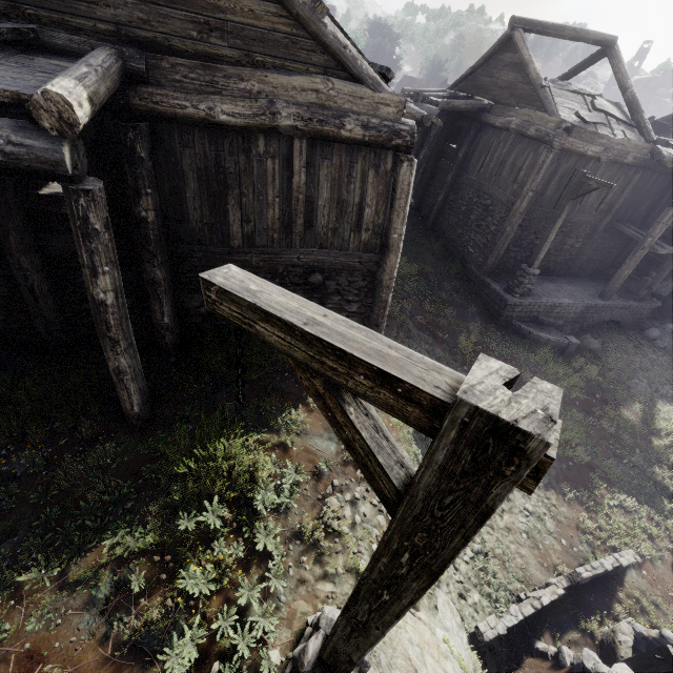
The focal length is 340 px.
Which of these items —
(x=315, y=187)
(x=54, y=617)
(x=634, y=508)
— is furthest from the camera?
(x=634, y=508)

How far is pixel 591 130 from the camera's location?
1244cm

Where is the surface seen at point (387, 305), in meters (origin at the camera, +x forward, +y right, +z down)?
(8.21, 1.24, -0.76)

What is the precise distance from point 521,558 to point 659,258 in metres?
17.0

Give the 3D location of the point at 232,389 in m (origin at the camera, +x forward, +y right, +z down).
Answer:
(7.02, -2.16, 1.11)

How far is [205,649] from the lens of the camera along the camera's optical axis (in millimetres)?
3910

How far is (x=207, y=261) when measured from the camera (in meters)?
6.80

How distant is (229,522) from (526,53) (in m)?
18.6

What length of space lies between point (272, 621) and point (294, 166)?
270 inches

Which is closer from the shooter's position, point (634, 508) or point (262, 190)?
point (262, 190)

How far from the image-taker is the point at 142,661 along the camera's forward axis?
3.75m

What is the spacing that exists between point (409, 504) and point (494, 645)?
7.54m

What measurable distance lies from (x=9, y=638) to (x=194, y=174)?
6.69m

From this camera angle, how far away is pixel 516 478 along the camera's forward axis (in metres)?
1.05

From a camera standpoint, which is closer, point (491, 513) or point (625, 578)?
point (491, 513)

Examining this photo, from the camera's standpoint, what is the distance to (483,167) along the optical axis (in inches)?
609

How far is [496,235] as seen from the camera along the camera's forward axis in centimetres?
1452

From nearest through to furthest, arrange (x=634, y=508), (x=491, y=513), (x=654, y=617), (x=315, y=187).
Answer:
(x=491, y=513), (x=315, y=187), (x=654, y=617), (x=634, y=508)

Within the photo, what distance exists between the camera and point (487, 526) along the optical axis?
816 cm

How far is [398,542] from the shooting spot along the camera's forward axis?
1561 mm

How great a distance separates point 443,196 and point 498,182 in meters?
3.40

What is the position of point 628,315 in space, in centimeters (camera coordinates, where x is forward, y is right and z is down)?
(1556, 1350, -95)

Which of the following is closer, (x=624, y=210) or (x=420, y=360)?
(x=420, y=360)
